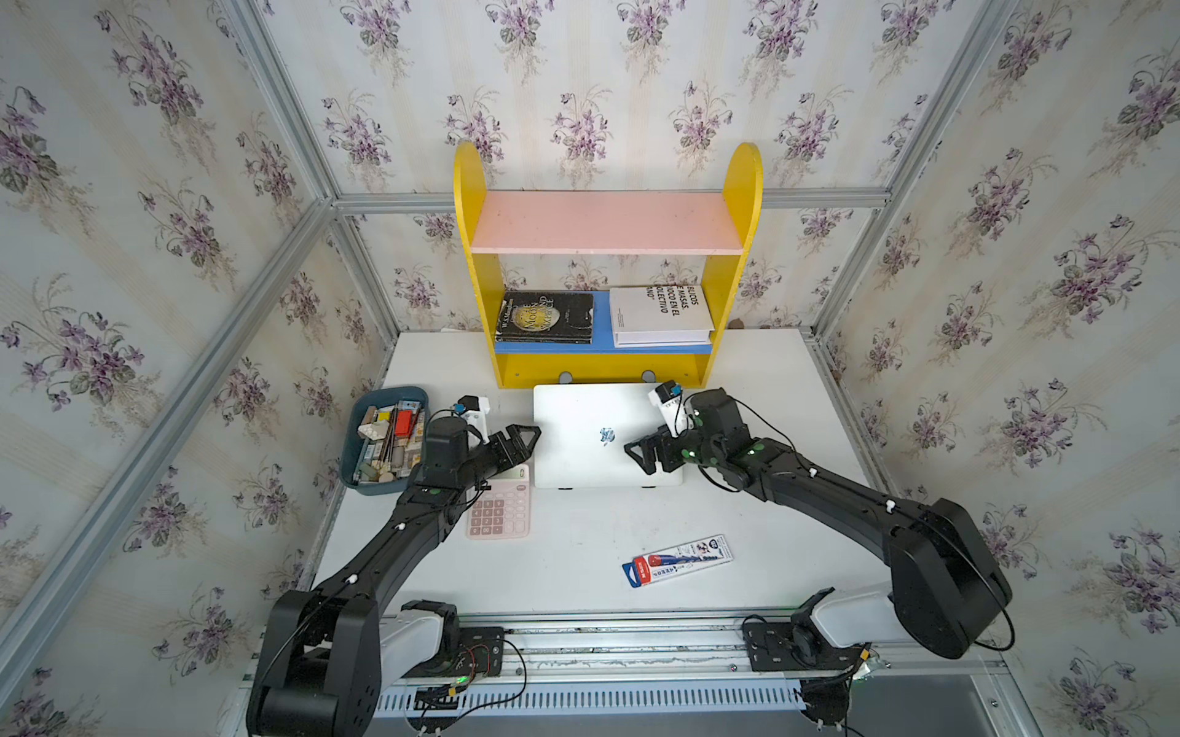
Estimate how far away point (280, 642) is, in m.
0.41
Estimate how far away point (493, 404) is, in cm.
107.7
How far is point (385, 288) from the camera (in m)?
1.16
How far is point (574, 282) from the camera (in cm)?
117.2
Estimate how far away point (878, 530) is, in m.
0.47
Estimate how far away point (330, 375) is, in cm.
98.0
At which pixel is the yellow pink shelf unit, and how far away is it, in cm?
(587, 285), 117.5 cm
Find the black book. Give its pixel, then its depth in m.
(525, 316), 1.042 m
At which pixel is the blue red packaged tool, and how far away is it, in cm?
(691, 556), 83.6 cm
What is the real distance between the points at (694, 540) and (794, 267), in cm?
72.5
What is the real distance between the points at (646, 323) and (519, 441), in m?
0.40
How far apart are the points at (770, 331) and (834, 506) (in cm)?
81.9
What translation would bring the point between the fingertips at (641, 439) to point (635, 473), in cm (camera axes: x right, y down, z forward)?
-0.9, 7.1, 3.1
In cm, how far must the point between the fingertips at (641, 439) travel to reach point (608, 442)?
8.8
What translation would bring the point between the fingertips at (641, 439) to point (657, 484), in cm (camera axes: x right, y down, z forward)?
4.1, 10.6, 7.8
